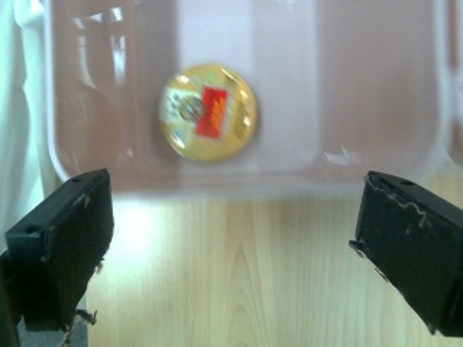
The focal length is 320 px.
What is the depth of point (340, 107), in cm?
24.3
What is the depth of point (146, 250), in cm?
25.5
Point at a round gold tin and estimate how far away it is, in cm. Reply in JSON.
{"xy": [209, 112], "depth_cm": 24.0}
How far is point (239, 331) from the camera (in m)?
0.25
